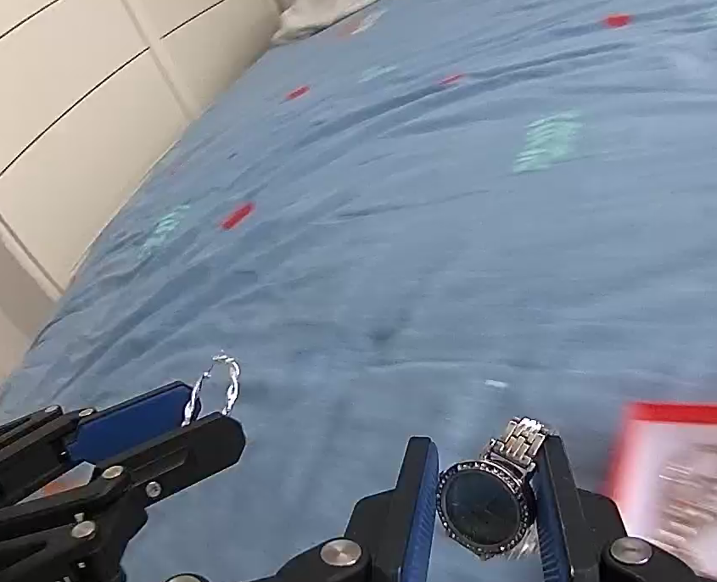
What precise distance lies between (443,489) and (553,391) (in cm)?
17.3

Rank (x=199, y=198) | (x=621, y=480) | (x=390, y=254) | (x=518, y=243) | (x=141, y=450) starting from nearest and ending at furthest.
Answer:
(x=141, y=450) < (x=621, y=480) < (x=518, y=243) < (x=390, y=254) < (x=199, y=198)

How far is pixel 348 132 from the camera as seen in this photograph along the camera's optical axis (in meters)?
0.629

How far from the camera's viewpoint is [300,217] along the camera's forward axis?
520 millimetres

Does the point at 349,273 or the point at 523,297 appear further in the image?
the point at 349,273

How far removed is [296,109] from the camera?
2.658 feet

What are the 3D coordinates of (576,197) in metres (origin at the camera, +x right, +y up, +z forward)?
(0.162, 0.073, 0.365)

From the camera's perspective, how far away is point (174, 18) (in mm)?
1484

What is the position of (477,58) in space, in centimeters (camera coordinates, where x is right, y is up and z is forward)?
(14.8, 32.1, 65.2)

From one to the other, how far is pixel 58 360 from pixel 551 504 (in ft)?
2.387

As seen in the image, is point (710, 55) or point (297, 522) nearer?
point (297, 522)

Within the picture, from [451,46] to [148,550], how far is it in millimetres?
751

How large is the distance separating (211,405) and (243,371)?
0.125 ft

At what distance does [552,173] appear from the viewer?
398mm

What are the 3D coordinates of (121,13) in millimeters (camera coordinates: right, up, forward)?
(-764, 817, 1306)

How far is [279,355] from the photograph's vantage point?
392 millimetres

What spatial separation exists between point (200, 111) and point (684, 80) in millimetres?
1507

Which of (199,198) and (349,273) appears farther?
(199,198)

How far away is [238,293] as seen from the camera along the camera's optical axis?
0.479m

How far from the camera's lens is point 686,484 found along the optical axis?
0.635 feet

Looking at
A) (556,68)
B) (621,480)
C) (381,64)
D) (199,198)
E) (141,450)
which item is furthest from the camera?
(381,64)

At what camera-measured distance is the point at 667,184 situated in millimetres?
333

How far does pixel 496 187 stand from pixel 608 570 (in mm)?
382
